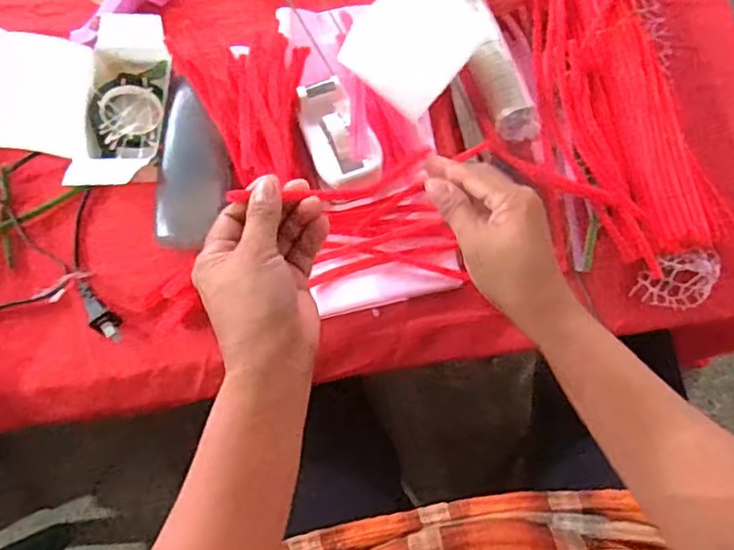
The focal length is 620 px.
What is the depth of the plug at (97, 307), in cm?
47.4
